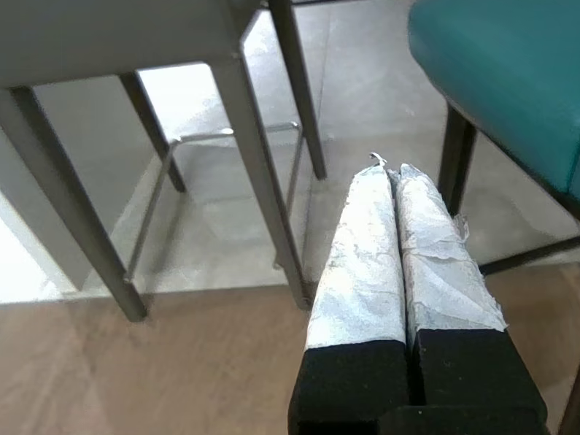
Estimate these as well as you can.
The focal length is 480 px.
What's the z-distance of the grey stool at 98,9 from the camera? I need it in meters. About 0.592 meters
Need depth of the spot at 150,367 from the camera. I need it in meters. About 0.952 meters
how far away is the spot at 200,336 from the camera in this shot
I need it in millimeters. About 979 millimeters
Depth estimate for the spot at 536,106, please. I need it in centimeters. About 30.5 centimeters
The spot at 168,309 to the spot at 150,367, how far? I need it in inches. About 5.2 inches
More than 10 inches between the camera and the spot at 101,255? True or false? True
